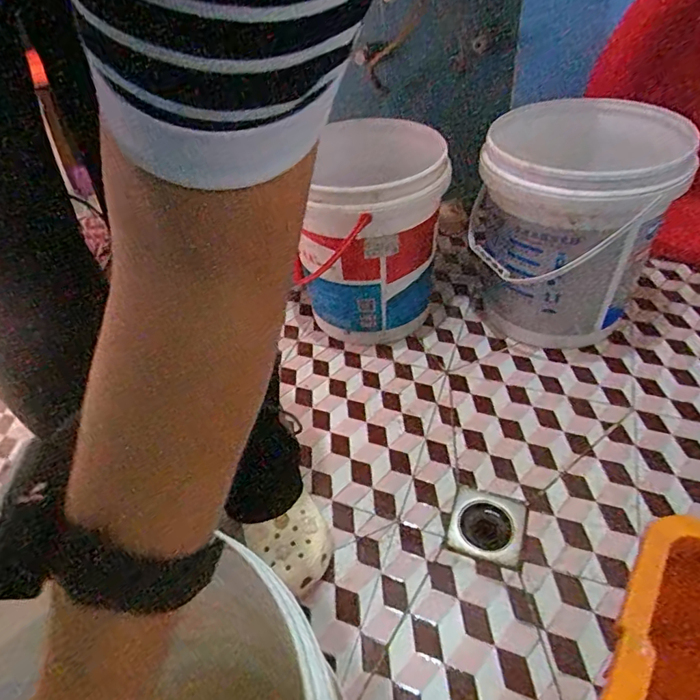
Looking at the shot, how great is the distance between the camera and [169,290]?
217 millimetres

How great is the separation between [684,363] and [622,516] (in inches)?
13.72

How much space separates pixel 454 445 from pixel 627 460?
0.251m

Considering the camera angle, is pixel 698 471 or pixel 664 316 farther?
pixel 664 316

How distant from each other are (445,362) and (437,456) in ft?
0.691

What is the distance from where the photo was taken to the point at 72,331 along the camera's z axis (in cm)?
42.3

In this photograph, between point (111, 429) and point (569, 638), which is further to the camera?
point (569, 638)

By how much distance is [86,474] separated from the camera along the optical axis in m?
0.219

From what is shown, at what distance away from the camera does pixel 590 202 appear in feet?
2.308

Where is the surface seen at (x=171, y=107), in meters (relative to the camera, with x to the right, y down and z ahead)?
(-0.054, -0.073, 0.146)

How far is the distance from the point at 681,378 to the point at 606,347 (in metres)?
0.122

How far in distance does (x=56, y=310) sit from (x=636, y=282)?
1032mm

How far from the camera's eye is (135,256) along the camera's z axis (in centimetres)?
21.5

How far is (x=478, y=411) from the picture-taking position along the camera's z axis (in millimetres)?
831

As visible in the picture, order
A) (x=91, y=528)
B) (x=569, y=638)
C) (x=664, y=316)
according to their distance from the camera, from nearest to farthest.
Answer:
(x=91, y=528) → (x=569, y=638) → (x=664, y=316)

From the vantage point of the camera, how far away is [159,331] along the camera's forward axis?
0.730ft

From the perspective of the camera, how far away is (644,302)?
100.3 centimetres

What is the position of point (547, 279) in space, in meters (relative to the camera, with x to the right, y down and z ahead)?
(0.321, -0.115, 0.802)

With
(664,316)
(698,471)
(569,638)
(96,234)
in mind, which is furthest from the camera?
(664,316)

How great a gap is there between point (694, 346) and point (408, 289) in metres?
0.535

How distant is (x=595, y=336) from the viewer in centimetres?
88.8

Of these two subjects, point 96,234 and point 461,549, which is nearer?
point 96,234

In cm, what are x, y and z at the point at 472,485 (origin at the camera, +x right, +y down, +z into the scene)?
(18.1, 20.0, 73.5)
